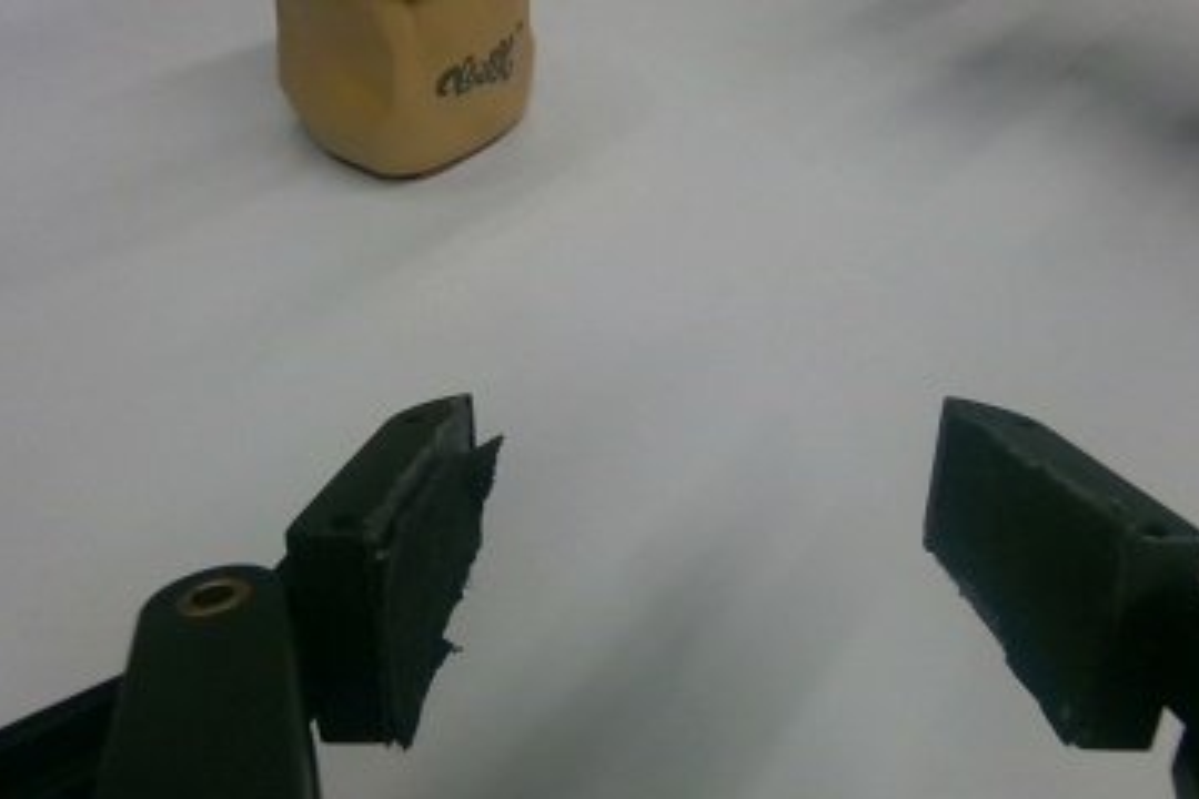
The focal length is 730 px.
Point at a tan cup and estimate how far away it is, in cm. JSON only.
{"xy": [404, 71], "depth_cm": 21.1}
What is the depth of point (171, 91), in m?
0.25
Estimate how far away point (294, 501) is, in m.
0.17
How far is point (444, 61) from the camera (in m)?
0.22
